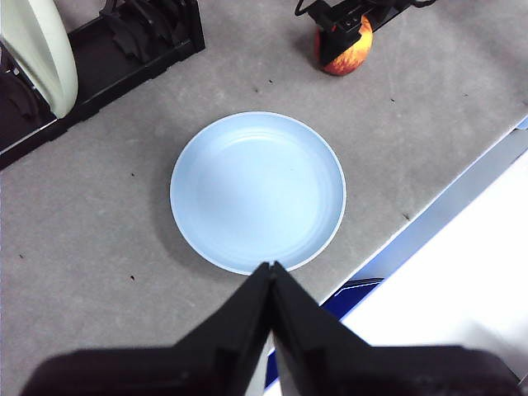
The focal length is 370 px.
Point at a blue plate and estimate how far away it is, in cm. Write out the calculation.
Location: (259, 191)
Endpoints: (171, 200), (344, 183)
Size in pixels = √((344 - 171)² + (200 - 183)²) = 174 px
Physical size ≈ 19.9 cm
Distance = focal length · physical size / size in pixels = 370 · 19.9 / 174 = 42.3 cm
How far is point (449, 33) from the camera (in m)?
0.546
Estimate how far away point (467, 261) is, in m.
0.428
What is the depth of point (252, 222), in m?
0.431
